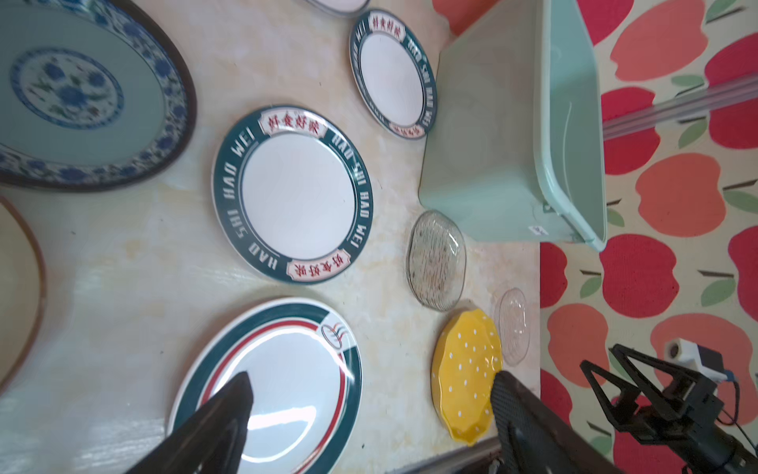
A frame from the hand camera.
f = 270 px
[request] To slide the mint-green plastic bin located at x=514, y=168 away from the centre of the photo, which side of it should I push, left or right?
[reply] left
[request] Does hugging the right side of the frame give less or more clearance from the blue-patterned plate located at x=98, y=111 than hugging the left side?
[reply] more
